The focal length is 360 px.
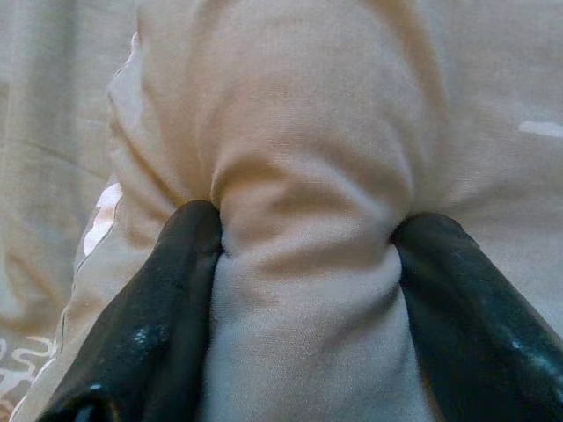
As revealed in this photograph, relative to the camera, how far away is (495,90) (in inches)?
3.56

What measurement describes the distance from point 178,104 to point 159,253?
4.2 centimetres

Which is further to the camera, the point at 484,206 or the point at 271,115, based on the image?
the point at 484,206

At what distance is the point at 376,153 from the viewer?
2.94 inches

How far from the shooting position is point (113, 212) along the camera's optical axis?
0.422 feet

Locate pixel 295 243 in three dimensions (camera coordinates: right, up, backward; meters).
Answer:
(0.003, -0.007, -0.072)

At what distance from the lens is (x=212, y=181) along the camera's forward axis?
0.09m

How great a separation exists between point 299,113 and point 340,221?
0.02 metres

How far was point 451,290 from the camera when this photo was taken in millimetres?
68

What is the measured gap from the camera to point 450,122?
8.9 cm

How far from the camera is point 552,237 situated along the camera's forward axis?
96mm

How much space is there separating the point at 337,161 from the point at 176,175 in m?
0.05

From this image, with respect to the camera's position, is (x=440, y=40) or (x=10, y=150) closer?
(x=440, y=40)

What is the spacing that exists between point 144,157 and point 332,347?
0.250ft

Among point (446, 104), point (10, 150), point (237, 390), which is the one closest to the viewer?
point (237, 390)

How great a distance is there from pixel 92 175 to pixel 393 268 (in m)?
0.12

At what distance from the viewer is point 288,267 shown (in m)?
0.07

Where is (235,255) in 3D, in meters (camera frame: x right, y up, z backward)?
(-0.011, -0.010, -0.080)

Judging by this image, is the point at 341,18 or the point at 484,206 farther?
the point at 484,206

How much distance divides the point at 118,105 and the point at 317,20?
0.229 ft

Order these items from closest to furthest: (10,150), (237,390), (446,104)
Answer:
(237,390)
(446,104)
(10,150)

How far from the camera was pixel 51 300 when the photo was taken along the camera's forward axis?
5.38 inches

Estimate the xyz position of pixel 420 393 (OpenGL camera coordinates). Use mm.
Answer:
(29, -39, -74)
